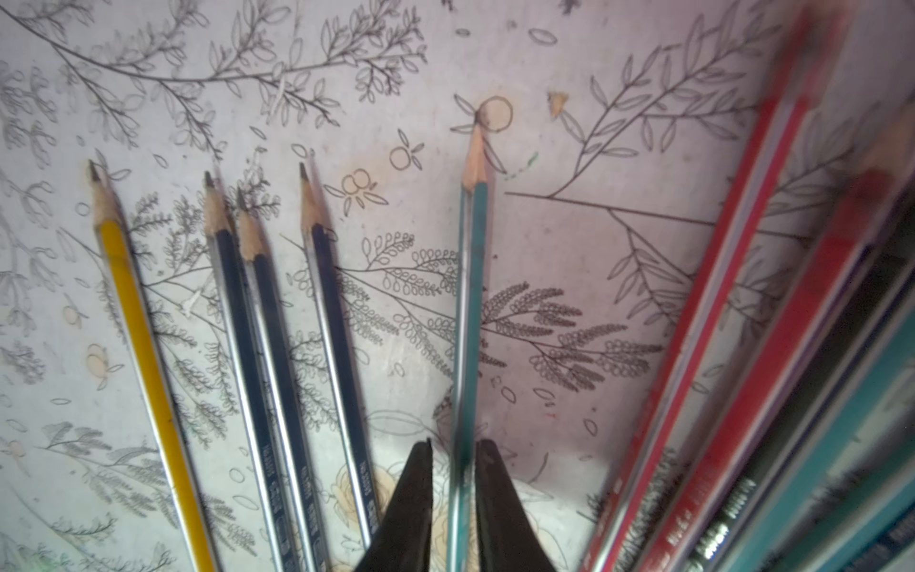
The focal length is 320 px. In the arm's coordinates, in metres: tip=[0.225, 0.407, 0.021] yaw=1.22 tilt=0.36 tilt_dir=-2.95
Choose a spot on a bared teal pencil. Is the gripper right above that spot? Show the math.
Bared teal pencil: at (470, 296)
Where the gripper would land: (455, 460)
Offset right in the picture ≈ 0.003 m
Offset up in the picture ≈ 0.047 m
Picture right, in the arm's axes = (cos(yaw), sin(yaw)) = (cos(1.22), sin(1.22)) = (0.344, 0.939)
Picture up, in the arm's axes = (-sin(yaw), cos(yaw)) = (-0.939, 0.344)
Move = offset right × picture right + offset up × picture up = 0.003 × (0.344, 0.939) + 0.047 × (-0.939, 0.344) = (-0.043, 0.019) m
Goal = tip + move = (0.225, 0.407) + (-0.043, 0.019) = (0.182, 0.426) m
Length of the move = √((-0.043)² + 0.019²) = 0.047 m
Lined up (within 0.02 m)? 0.047 ≥ 0.02, so no
